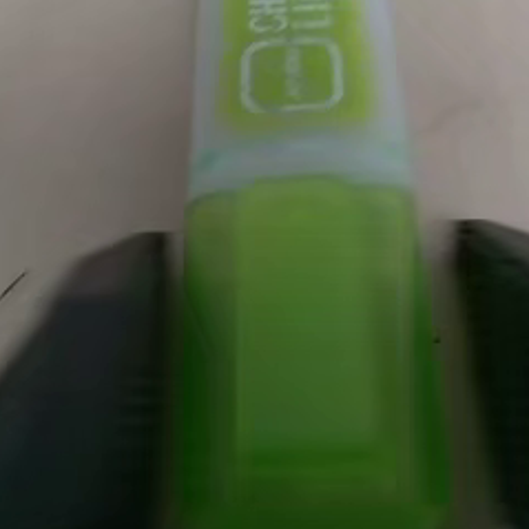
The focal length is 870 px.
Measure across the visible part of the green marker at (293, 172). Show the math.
True size ~ 2.3 cm
Edge pixels: (191, 175), (410, 169)
Apparent size = sqrt((410 - 191)**2 + (175 - 169)**2) = 219 px
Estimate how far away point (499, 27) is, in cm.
12.8
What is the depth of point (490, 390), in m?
0.087
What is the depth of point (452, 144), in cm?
11.8
